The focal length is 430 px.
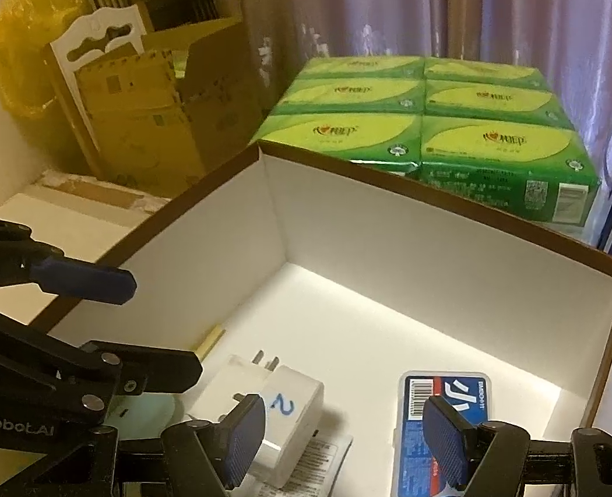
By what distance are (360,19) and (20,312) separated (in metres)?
1.25

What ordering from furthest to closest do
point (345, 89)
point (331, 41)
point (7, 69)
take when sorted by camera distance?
point (331, 41), point (7, 69), point (345, 89)

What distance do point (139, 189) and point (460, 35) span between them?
95.7cm

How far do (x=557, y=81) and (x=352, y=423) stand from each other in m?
1.21

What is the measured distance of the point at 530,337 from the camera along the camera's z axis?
9.27 inches

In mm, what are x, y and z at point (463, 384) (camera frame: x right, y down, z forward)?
(89, 76, 228)

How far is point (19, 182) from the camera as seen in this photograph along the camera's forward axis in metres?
1.26

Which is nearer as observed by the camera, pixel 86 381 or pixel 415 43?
pixel 86 381

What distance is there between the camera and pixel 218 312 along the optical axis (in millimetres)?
321

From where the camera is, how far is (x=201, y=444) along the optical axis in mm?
86

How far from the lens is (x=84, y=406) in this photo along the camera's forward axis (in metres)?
0.10

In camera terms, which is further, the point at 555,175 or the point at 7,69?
the point at 7,69

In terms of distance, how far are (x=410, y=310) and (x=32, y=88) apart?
1.27 metres

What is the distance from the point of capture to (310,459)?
23.8 cm

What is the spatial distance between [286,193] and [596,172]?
225 millimetres

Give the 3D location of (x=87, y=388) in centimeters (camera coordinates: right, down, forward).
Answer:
(-6.6, 3.9, 11.4)

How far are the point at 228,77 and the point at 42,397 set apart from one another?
974mm

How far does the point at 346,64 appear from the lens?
44.6 cm

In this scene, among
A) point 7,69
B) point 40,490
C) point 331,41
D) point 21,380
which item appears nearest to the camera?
point 40,490

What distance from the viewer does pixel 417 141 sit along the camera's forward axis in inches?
12.00

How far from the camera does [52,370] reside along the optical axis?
0.12 meters

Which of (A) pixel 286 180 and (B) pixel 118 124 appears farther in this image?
(B) pixel 118 124

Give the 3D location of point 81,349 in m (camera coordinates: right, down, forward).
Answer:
(-0.075, 0.031, 0.129)
